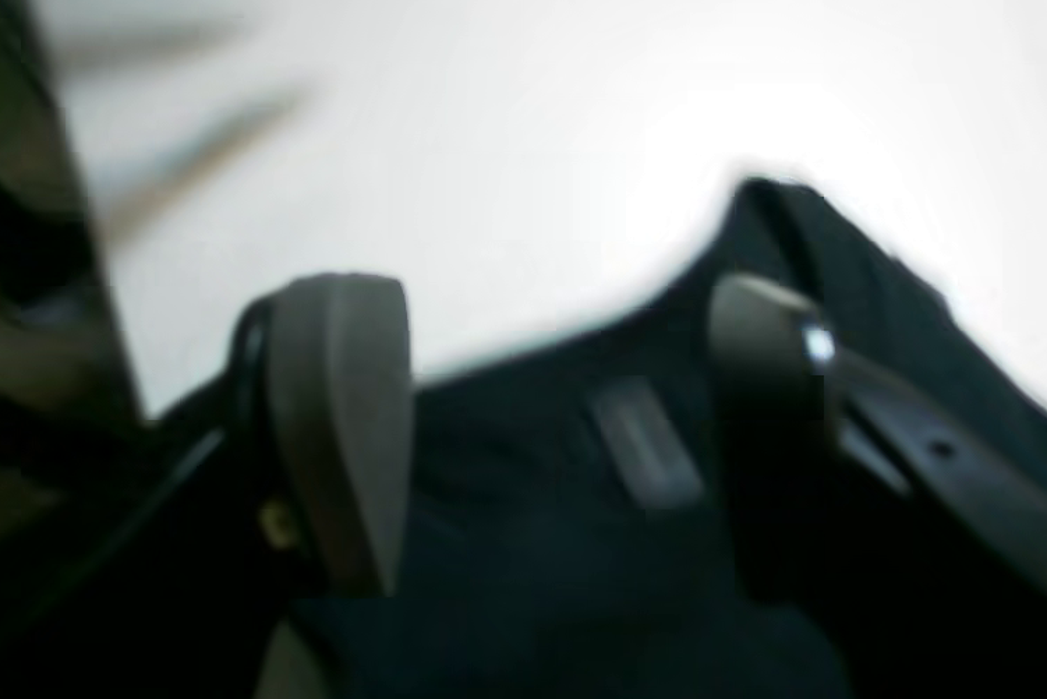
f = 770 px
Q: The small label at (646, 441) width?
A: 2.2 cm
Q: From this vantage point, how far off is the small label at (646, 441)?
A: 24.3 cm
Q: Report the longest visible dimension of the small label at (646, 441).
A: 4.6 cm
